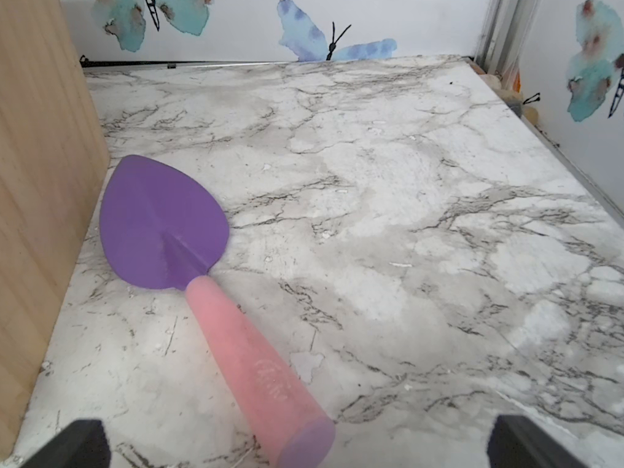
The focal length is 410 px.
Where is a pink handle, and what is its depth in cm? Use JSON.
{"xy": [293, 429], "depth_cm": 14.1}
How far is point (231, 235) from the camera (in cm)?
25.8
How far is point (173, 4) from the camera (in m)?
0.44
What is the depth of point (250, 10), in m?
0.45
